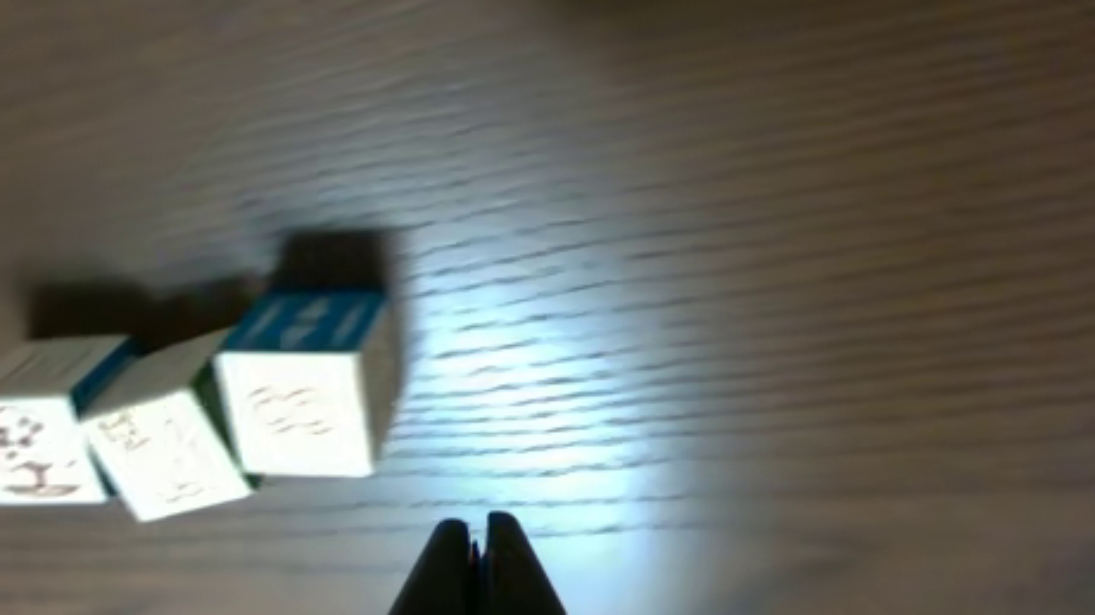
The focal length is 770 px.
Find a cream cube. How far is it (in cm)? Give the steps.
Location: (13, 416)
Endpoints: (38, 341), (45, 505)
Size in pixels = √((45 − 38)² + (505 − 341)²) = 164 px
Physical size ≈ 3.9 cm
Distance from the camera = focal length × physical size ÷ size in pixels = 770 × 3.9 ÷ 164 = 18.3 cm
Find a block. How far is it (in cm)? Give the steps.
Location: (309, 359)
Endpoints: (308, 293), (308, 476)
Size in pixels = 476 − 293 = 183 px
Physical size ≈ 4.0 cm
Distance from the camera = focal length × physical size ÷ size in pixels = 770 × 4.0 ÷ 183 = 16.8 cm
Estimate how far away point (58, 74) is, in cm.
16.6
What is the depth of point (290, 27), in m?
0.156
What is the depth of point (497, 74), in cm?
15.5
